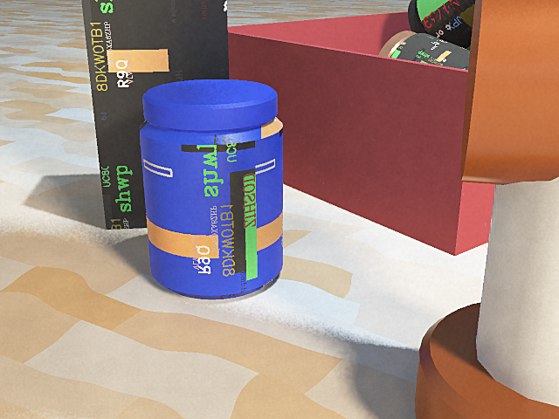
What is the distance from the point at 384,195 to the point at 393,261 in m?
0.06

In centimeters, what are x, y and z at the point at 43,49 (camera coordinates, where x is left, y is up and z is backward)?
(47.7, 32.4, -133.8)

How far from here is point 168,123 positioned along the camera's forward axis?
347 mm

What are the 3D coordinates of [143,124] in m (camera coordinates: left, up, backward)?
(0.076, 0.048, -0.373)

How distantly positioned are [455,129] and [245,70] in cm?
22.7

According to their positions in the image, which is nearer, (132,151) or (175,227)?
(175,227)

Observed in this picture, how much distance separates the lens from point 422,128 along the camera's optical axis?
0.43m

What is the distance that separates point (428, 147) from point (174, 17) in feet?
0.61

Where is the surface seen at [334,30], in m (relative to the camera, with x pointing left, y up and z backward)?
(-0.058, 0.189, -0.702)

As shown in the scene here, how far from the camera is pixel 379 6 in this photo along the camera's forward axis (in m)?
2.29

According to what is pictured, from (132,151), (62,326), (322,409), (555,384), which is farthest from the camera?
(132,151)

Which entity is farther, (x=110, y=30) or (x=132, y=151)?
(x=132, y=151)

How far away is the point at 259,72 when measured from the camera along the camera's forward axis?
0.56m

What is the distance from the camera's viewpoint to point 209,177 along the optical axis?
1.147 feet

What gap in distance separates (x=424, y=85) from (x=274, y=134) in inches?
4.68

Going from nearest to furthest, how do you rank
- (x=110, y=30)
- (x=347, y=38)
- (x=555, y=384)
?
(x=555, y=384) < (x=110, y=30) < (x=347, y=38)

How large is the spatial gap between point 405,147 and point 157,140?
179 millimetres

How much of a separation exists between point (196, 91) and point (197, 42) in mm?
77

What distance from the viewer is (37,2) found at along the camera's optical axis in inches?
98.99

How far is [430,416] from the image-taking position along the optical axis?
0.26 meters

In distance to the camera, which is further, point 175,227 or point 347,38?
point 347,38

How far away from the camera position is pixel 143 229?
480mm

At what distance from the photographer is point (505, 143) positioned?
8.04 inches
